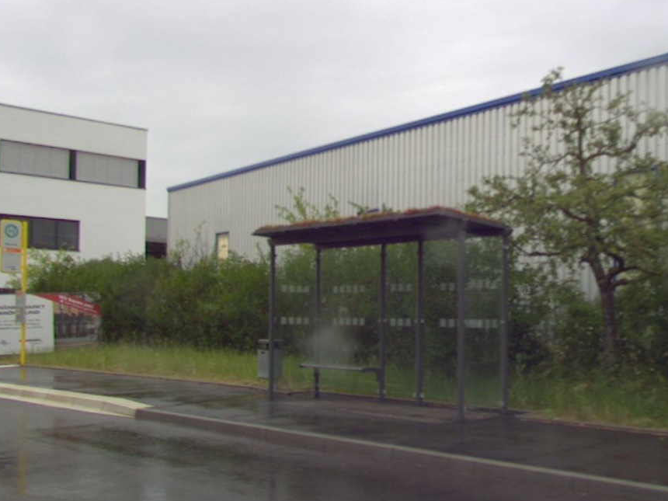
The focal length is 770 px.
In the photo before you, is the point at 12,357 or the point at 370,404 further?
the point at 12,357

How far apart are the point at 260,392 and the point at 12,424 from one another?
533 inches

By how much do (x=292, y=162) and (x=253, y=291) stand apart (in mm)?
7175

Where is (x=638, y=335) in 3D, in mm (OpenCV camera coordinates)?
(4361, 1174, 10682)

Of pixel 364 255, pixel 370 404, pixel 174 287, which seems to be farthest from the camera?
pixel 174 287

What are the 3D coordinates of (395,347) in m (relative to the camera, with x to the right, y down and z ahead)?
(1.15, 1.73, 14.07)

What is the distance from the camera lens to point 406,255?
13221 millimetres

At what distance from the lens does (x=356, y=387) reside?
1292 cm

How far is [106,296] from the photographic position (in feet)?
77.0

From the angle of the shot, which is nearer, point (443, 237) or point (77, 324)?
point (443, 237)

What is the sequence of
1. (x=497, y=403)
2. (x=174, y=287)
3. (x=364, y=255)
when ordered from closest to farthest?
1. (x=497, y=403)
2. (x=364, y=255)
3. (x=174, y=287)

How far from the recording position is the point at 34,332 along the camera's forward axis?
2404 centimetres

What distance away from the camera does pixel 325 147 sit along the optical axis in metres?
22.1

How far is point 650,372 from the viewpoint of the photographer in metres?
10.6

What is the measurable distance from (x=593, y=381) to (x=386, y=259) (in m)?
4.23

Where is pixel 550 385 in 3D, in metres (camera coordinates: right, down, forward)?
(3.31, 2.01, 11.50)

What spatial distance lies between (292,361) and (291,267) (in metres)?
5.04

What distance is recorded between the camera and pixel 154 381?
15.7 metres

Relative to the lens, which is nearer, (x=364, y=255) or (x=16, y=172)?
(x=364, y=255)

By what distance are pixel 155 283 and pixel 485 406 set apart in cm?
1455

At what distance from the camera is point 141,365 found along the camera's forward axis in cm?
1735

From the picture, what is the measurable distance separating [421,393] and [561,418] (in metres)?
2.99

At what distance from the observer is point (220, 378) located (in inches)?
593
